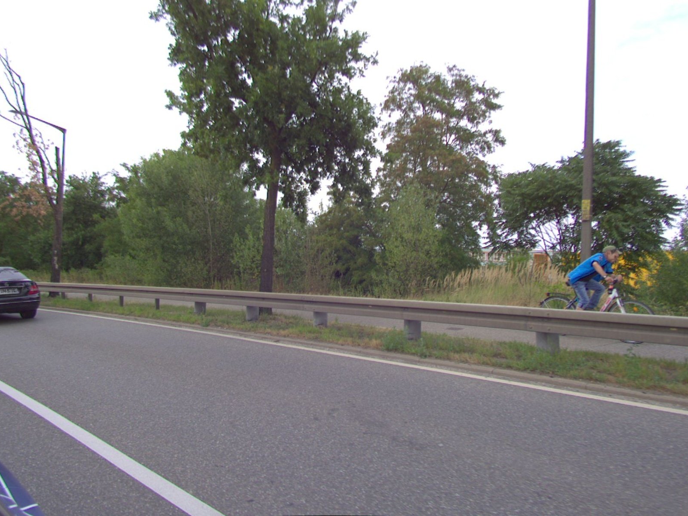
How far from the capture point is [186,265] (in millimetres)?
19245

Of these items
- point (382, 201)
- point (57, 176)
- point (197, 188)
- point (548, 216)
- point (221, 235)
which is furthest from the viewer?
point (382, 201)

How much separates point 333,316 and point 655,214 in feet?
37.8

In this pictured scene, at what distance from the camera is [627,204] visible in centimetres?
1387

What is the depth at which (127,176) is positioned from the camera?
111 ft

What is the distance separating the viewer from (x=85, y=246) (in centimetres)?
3818

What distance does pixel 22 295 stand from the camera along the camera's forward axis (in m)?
9.68

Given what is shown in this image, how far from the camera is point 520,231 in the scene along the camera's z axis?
47.3 ft

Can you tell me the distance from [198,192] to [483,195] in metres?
13.7

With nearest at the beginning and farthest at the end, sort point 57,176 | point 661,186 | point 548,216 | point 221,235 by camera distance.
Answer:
1. point 661,186
2. point 548,216
3. point 57,176
4. point 221,235

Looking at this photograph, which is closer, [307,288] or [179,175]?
[307,288]

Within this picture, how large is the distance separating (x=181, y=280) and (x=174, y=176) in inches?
196

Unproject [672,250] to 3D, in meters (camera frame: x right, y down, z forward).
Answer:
(10.27, -0.24, 13.67)

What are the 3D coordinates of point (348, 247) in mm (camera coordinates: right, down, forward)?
(194, -497, 20857)

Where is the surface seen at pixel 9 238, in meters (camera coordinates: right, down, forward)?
(-35.64, -1.98, 44.88)

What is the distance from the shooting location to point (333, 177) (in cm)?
1109

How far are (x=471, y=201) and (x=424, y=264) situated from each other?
223 inches

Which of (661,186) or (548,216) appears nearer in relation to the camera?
(661,186)

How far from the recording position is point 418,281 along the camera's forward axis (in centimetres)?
1557

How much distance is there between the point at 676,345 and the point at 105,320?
41.6 feet

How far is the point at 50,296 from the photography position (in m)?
10.4

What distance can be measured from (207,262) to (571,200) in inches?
686

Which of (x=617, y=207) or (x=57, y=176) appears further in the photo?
(x=57, y=176)
